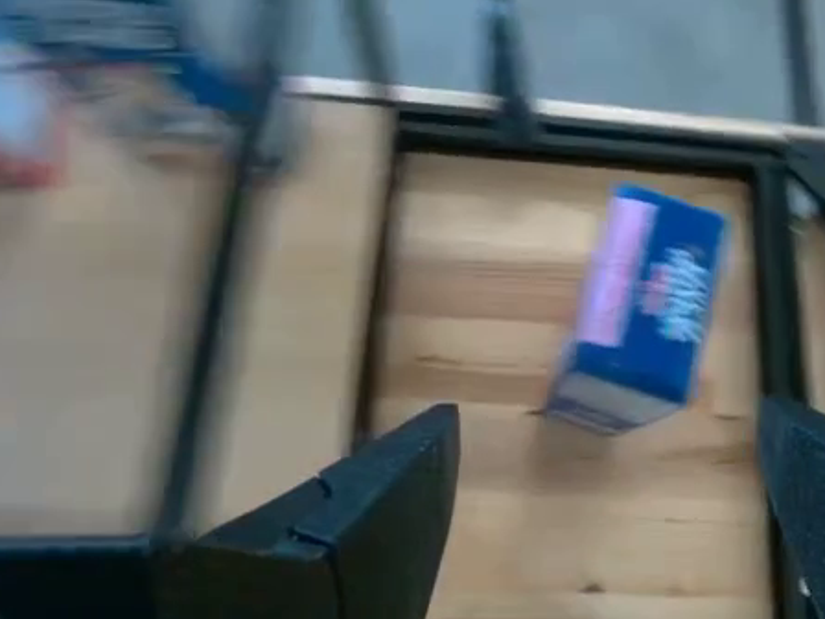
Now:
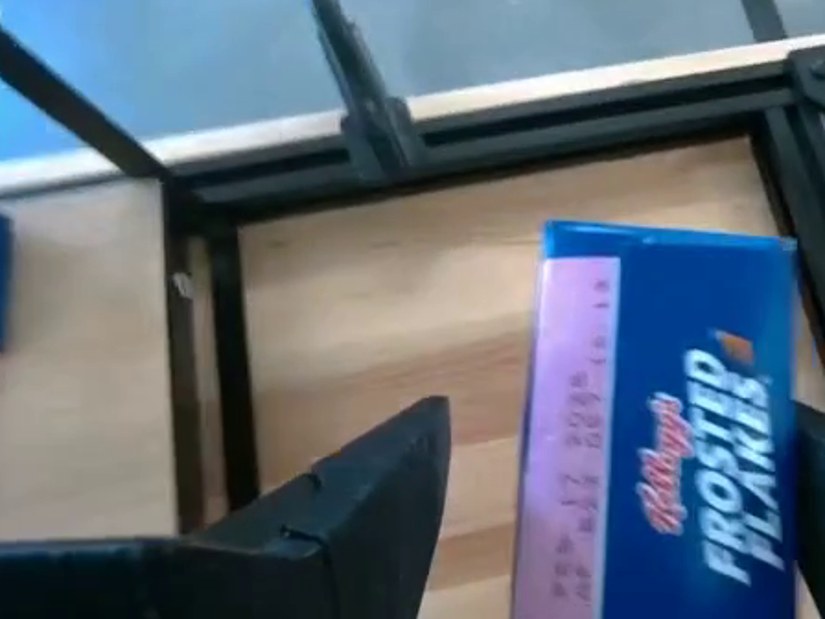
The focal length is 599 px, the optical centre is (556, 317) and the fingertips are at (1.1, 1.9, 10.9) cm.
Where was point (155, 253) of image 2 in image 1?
[375, 151]
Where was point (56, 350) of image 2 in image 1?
[312, 191]
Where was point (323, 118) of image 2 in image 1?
[489, 98]
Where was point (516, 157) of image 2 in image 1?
[598, 154]
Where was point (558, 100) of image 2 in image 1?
[631, 126]
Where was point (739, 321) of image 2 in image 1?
[703, 243]
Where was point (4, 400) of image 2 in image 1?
[281, 211]
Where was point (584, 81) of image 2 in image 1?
[647, 118]
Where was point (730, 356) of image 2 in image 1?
[697, 256]
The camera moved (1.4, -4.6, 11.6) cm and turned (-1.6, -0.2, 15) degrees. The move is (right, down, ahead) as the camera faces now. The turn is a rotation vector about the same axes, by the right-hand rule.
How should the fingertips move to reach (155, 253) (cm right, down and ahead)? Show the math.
Match in image 1: (375, 151)
Lens distortion: small
Without the rotation = (375, 151) rotated by (1.6, 0.2, -15) degrees = (337, 186)
Shift in x = 337 − 155 = 182 px
Pixels from centre = 337 − 556 = -219 px
Depth = (focal length × move right − pixels from centre × move ahead) / shift = (599 × 1.4 − (-219) × 11.6) / 182 = (838.6 − (-2540.4)) / 182 = 3379 / 182 = 18.6 cm
Right of the camera = (x − centre x) × depth / focal length = (155 − 556) × 18.6 / 599 = -12.5 cm
Down from the camera = (y − centre y) × depth / focal length = (253 − 317) × 18.6 / 599 = -2.0 cm
Offset = (right, down, depth) − fingertips = (-12.5, -2.0, 18.6) − (1.1, 1.9, 10.9) = (-13.6, -3.9, 7.7) cm
Would the fingertips close on that exact spot? no
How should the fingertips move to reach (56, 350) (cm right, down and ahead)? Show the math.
Match in image 1: (312, 191)
Lens distortion: small
Without the rotation = (312, 191) rotated by (1.6, 0.2, -15) degrees = (287, 241)
Shift in x = 287 − 56 = 231 px
Pixels from centre = 287 − 556 = -269 px
Depth = (focal length × move right − pixels from centre × move ahead) / shift = (599 × 1.4 − (-269) × 11.6) / 231 = (838.6 − (-3120.4)) / 231 = 3959 / 231 = 17.1 cm
Right of the camera ≈ -14.5 cm
Down from the camera ≈ 1.0 cm
Offset = (right, down, depth) − fingertips = (-14.5, 1.0, 17.1) − (1.1, 1.9, 10.9) = (-15.6, -0.9, 6.2) cm
Would the fingertips close on that exact spot? no
